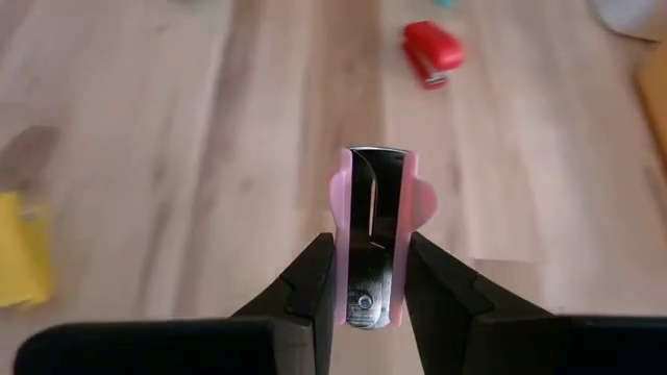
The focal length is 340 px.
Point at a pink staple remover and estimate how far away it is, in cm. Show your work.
Location: (383, 202)
Edge pixels: (383, 148), (383, 326)
Size in the image = 326 − 148 = 178 px
True size ≈ 5.0 cm
Distance from the camera = focal length × true size ÷ size in the image = 340 × 5.0 ÷ 178 = 9.6 cm
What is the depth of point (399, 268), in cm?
9.3
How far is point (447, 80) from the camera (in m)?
0.21
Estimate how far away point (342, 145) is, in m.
0.17
